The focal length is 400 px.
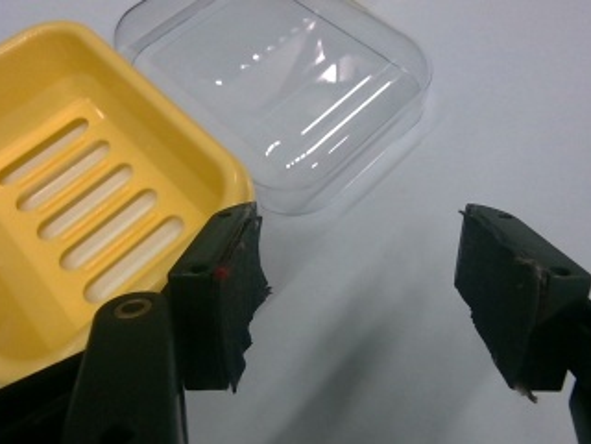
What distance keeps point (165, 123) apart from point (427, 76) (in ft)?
0.393

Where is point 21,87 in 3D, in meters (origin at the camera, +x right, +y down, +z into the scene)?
(-0.115, -0.056, 0.176)

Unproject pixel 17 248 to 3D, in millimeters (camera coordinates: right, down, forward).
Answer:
(-107, 10, 162)

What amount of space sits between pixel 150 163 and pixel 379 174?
9.6cm

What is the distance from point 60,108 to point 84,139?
1.9cm

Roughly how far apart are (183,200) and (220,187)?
3.1 centimetres

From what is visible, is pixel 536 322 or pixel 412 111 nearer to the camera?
pixel 536 322

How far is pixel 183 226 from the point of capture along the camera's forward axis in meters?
0.161

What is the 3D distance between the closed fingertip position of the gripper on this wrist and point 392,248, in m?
0.045

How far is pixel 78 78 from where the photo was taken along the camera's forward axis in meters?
0.184

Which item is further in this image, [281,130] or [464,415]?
[281,130]

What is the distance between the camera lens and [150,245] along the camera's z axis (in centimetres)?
16.1

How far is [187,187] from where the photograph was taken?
0.529 ft

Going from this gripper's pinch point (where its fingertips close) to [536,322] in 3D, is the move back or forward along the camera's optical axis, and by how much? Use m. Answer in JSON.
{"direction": "back", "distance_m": 0.044}

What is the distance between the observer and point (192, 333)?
0.075 meters

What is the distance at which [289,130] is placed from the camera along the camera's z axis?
181mm

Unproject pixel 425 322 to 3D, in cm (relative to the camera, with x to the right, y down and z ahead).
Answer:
(4.7, 3.6, 14.0)

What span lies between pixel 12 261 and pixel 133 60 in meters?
0.114

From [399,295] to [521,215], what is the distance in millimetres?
59

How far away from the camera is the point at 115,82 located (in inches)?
6.48

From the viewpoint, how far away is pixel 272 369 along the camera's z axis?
0.140 metres

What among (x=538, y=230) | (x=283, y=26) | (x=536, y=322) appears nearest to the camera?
(x=536, y=322)

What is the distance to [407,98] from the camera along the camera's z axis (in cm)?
18.1

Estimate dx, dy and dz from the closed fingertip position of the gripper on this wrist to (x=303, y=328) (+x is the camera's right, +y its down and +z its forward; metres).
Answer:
(-0.014, 0.031, 0.032)

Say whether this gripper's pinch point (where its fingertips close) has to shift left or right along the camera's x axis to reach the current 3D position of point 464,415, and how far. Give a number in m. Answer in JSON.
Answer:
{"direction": "right", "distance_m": 0.037}

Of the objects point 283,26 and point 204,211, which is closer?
point 204,211

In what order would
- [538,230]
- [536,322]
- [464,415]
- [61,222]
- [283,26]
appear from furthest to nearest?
1. [283,26]
2. [61,222]
3. [538,230]
4. [464,415]
5. [536,322]
